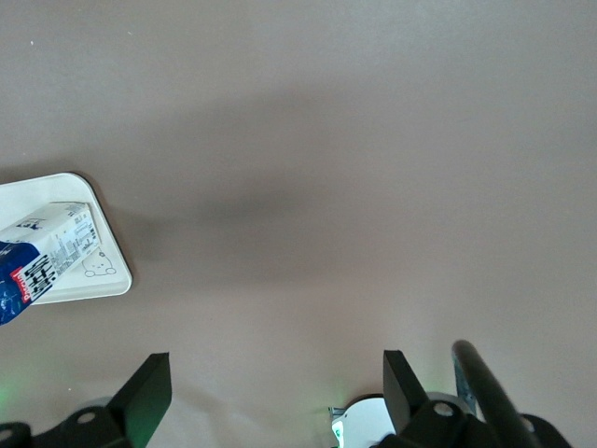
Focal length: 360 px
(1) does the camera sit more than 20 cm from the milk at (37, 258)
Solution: Yes.
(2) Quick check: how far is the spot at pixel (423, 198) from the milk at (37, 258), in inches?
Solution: They're about 20.2 in apart.
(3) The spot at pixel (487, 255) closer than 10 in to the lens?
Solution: No.
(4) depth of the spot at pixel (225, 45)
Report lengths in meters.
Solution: The depth is 0.439 m.
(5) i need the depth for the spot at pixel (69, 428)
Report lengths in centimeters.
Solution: About 9.9 cm from the camera.
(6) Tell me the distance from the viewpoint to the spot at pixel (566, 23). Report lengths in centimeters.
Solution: Its depth is about 39.4 cm.
